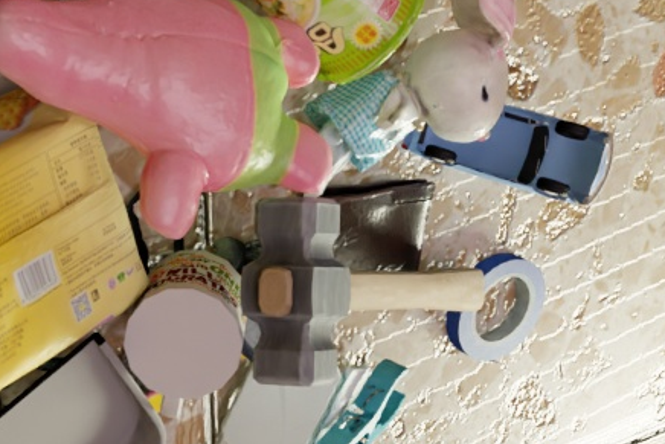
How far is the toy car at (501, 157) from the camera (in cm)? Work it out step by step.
Opposite edges: (408, 135), (596, 192)
Physical size across the view ~ 14.4 cm
Size in the image = sqrt((596 - 408)**2 + (192 - 135)**2) = 196 px
Focal length ~ 1400 px
Distance from the camera = focal length * physical size / size in the image = 1400 * 14.4 / 196 = 102.9 cm
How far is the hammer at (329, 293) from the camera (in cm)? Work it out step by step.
Opposite edges: (240, 290), (486, 291)
Physical size across the view ~ 17.5 cm
Size in the image = sqrt((486 - 240)**2 + (291 - 290)**2) = 246 px
Distance from the camera = focal length * physical size / size in the image = 1400 * 17.5 / 246 = 99.6 cm
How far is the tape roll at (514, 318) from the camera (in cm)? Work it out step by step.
Opposite edges: (526, 259), (467, 355)
Physical size across the view ~ 9.5 cm
Size in the image = sqrt((526 - 467)**2 + (355 - 259)**2) = 113 px
Distance from the camera = focal length * physical size / size in the image = 1400 * 9.5 / 113 = 117.7 cm
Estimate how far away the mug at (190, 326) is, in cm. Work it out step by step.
Opposite edges: (183, 250), (183, 401)
Physical size across the view ~ 10.0 cm
Size in the image = 401 - 250 = 151 px
Distance from the camera = focal length * physical size / size in the image = 1400 * 10.0 / 151 = 92.7 cm
